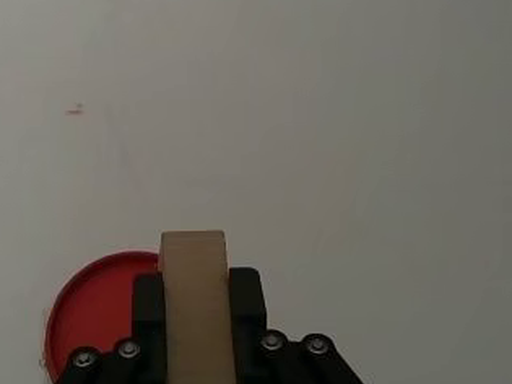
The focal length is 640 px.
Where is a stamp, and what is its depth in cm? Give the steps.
Pixel: (195, 318)
Opposite edges: (167, 325), (230, 321)
Span in the image = √((230 − 167)² + (325 − 321)²) = 63 px
True span ≈ 1.6 cm
Distance from the camera = focal length × true span ÷ span in the image = 640 × 1.6 ÷ 63 = 16.3 cm
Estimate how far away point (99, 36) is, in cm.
31.5
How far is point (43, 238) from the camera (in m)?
0.254
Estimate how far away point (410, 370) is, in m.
0.246
